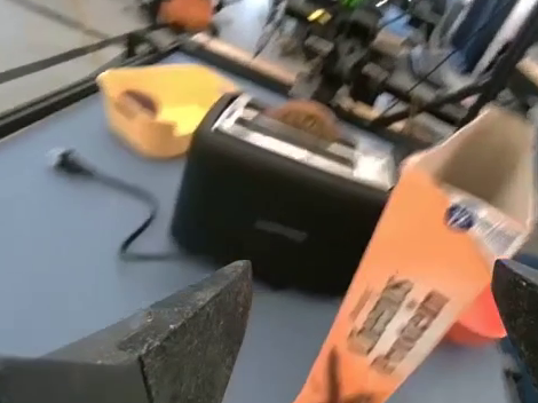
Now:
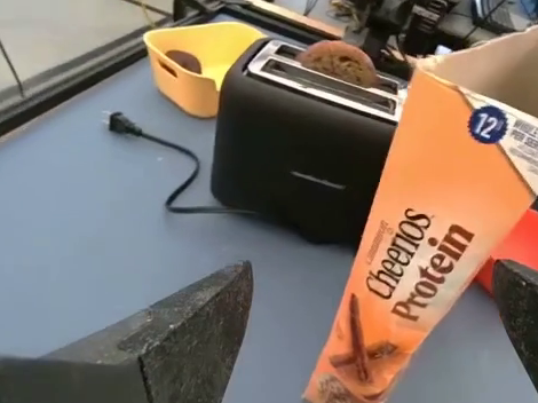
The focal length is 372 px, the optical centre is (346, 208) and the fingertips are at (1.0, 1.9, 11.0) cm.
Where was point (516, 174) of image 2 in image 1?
[479, 258]
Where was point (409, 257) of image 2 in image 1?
[389, 317]
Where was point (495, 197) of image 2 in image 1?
[464, 273]
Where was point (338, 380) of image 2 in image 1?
out of view
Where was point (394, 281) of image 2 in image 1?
[375, 337]
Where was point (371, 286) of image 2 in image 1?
[353, 341]
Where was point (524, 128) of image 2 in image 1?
[488, 223]
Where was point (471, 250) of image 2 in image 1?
[445, 312]
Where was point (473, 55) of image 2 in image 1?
[440, 148]
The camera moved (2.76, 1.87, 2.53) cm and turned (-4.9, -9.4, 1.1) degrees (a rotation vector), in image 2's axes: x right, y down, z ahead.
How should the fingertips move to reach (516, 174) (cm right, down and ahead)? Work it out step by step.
In image 1: (479, 258)
Lens distortion: small
With the camera's turn undone = (479, 258) rotated by (4.9, 9.4, -1.1) degrees = (552, 225)
Parallax in y = 225 - 174 = 51 px
Pixels from centre = 225 - 208 = 17 px
Depth = (focal length * move down - pixels from centre * move ahead) / parallax = (372 * 1.87 - 17 * 2.53) / 51 = (695.64 - 43.01) / 51 = 652.63 / 51 = 12.8 cm
Right of the camera = (x - centre x) * depth / focal length = (516 - 346) * 12.8 / 372 = 5.8 cm
Down from the camera = (y - centre y) * depth / focal length = (174 - 208) * 12.8 / 372 = -1.2 cm
Offset = (right, down, depth) - fingertips = (5.8, -1.2, 12.8) - (1.0, 1.9, 11.0) = (4.8, -3.1, 1.8) cm
Is that point where the fingertips would close? no
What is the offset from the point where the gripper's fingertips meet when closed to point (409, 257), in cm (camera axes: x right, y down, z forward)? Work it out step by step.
In image 1: (389, 317)
Lens distortion: small
With the camera's turn undone = (389, 317) rotated by (4.9, 9.4, -1.1) degrees = (453, 285)
Parallax in x = 453 - 409 = 44 px
Pixels from centre = 453 - 346 = 107 px
Depth = (focal length * move right - pixels from centre * move ahead) / parallax = (372 * 2.76 - 107 * 2.53) / 44 = (1026.72 - 270.71) / 44 = 756.01 / 44 = 17.2 cm
Right of the camera = (x - centre x) * depth / focal length = (409 - 346) * 17.2 / 372 = 2.9 cm
Down from the camera = (y - centre y) * depth / focal length = (257 - 208) * 17.2 / 372 = 2.3 cm
Offset = (right, down, depth) - fingertips = (2.9, 2.3, 17.2) - (1.0, 1.9, 11.0) = (1.9, 0.4, 6.2) cm
Is that point where the fingertips would close? no
